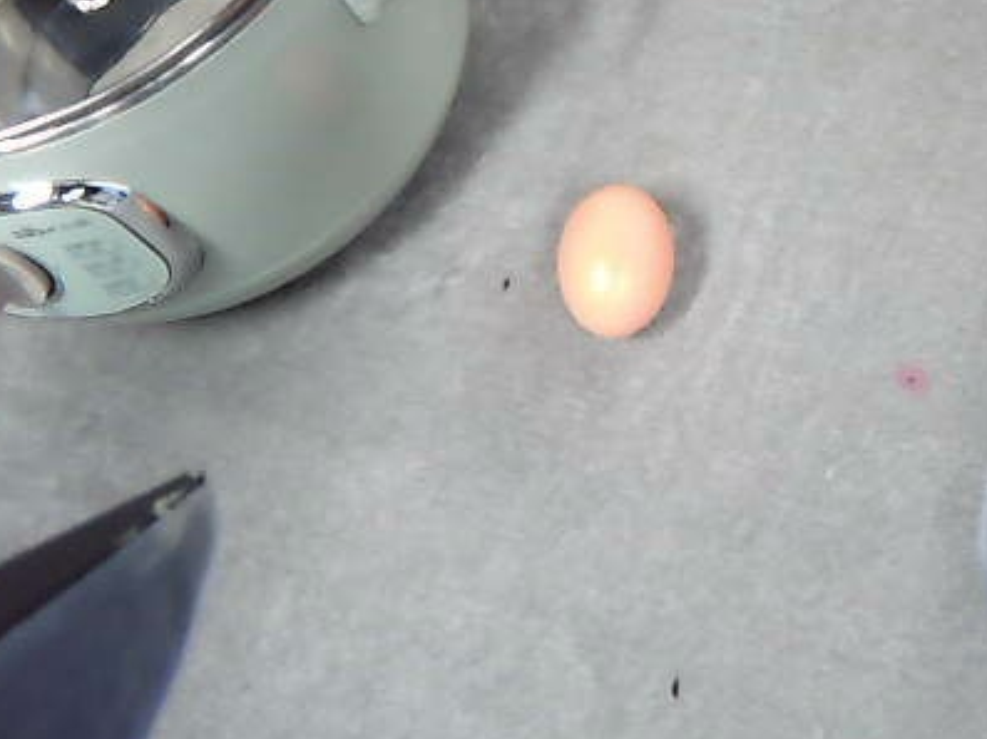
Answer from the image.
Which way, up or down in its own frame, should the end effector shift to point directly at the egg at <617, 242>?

Down.

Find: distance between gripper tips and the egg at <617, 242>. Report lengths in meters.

0.264 m.

